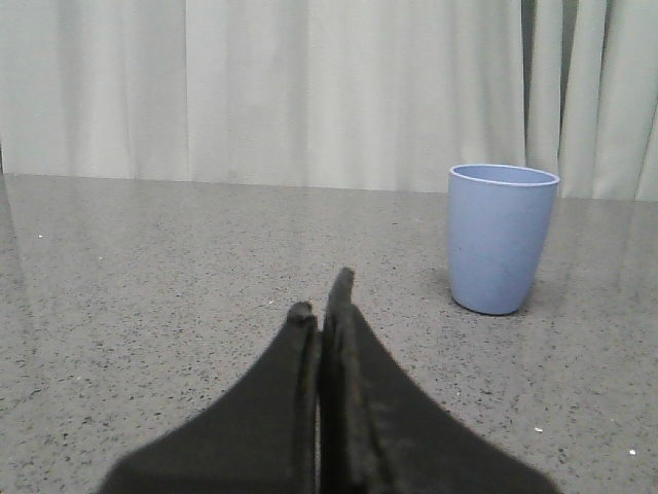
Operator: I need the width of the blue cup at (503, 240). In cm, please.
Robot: 6.8 cm.
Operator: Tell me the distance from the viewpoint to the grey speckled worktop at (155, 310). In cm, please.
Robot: 37.7 cm.
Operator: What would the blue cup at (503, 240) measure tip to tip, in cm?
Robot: 12.2 cm.
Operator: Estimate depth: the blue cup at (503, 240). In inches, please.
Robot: 14.2 in.
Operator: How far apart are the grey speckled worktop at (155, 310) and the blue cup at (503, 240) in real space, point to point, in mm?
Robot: 260 mm.
